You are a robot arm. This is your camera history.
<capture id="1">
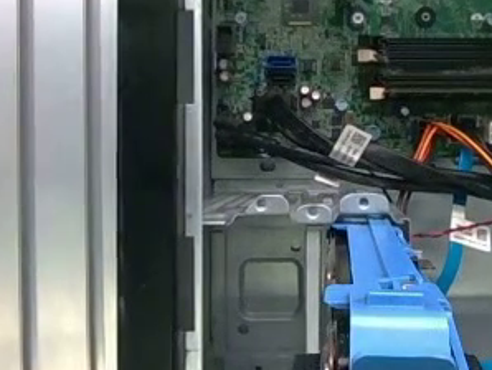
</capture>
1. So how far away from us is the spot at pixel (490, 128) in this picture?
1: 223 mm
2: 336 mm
2: 336 mm
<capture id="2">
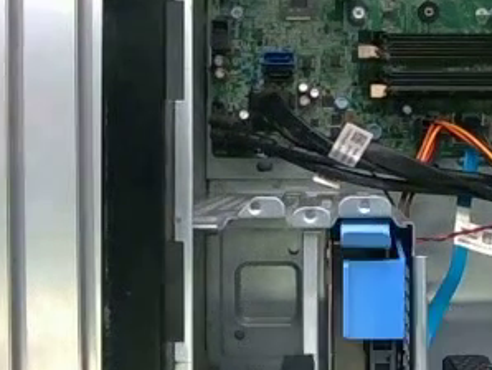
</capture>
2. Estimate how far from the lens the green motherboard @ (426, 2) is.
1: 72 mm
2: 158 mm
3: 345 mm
3: 345 mm
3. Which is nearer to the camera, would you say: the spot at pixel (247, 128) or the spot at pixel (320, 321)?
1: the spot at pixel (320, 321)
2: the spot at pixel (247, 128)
1: the spot at pixel (320, 321)
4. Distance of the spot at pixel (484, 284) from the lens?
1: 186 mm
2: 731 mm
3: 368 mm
3: 368 mm
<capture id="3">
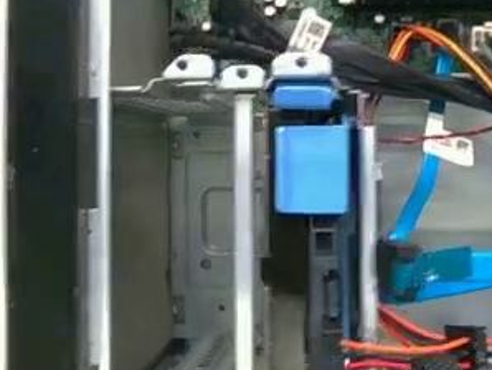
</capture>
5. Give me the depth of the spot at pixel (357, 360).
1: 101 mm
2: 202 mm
2: 202 mm
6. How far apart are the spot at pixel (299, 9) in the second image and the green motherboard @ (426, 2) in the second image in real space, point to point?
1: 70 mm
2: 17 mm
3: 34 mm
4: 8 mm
1: 70 mm
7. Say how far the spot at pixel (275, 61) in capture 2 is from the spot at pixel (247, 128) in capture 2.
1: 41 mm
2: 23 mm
1: 41 mm
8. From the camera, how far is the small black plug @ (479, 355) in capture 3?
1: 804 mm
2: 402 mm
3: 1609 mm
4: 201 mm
4: 201 mm
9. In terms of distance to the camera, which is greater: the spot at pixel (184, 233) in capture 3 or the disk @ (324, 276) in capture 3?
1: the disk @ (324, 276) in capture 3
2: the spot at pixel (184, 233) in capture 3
2: the spot at pixel (184, 233) in capture 3
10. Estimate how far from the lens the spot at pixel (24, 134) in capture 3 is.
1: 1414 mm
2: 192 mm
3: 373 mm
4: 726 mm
2: 192 mm
